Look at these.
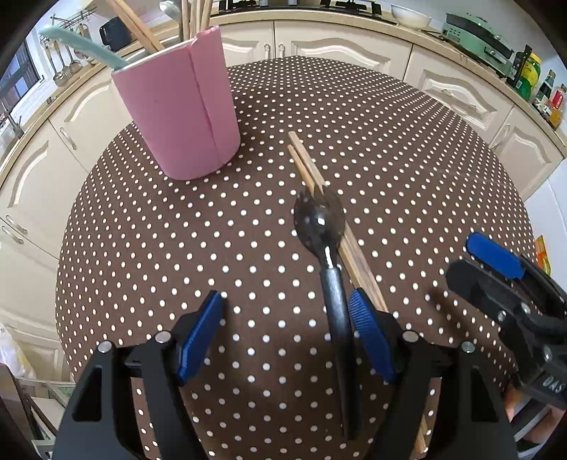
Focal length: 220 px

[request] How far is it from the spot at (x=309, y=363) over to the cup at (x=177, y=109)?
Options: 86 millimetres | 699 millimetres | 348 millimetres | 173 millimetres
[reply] 173 millimetres
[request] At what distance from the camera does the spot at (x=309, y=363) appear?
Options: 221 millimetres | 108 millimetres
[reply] 108 millimetres
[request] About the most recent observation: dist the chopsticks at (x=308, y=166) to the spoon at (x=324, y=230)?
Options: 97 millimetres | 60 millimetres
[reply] 60 millimetres
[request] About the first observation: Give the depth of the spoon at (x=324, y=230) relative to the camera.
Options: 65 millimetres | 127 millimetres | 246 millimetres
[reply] 127 millimetres
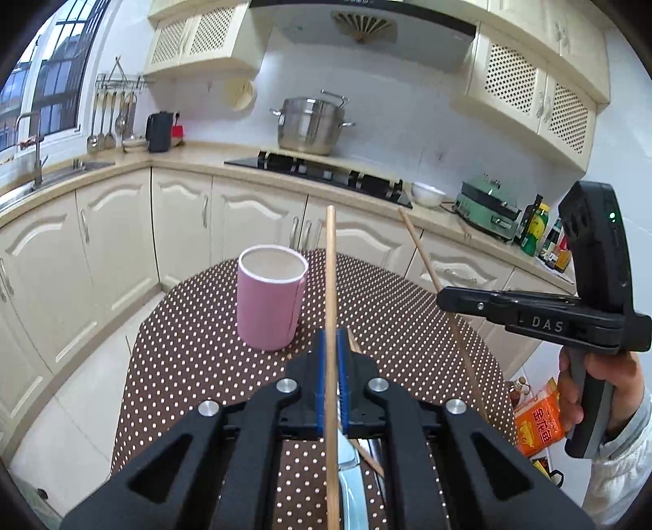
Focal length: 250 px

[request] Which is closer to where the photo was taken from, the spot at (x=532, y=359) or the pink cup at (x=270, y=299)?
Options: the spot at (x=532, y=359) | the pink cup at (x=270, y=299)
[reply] the pink cup at (x=270, y=299)
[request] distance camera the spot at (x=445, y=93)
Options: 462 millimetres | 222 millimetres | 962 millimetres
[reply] 962 millimetres
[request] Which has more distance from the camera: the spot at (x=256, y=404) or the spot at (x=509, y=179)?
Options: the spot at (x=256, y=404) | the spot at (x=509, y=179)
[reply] the spot at (x=509, y=179)
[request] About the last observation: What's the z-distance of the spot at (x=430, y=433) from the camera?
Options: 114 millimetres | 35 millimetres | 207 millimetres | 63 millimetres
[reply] 63 millimetres
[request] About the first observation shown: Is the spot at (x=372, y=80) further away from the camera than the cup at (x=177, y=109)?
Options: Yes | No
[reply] Yes
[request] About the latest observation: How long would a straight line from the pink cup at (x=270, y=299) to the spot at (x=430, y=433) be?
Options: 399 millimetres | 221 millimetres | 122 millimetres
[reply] 221 millimetres
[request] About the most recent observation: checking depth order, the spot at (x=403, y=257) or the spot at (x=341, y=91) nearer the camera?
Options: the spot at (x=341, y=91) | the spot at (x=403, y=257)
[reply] the spot at (x=403, y=257)
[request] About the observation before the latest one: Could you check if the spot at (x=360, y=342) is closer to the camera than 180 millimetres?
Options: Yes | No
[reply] Yes
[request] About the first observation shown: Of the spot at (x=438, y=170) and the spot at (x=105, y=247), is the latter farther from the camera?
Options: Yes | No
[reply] No
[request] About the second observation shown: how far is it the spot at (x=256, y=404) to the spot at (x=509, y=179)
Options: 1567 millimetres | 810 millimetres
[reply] 1567 millimetres
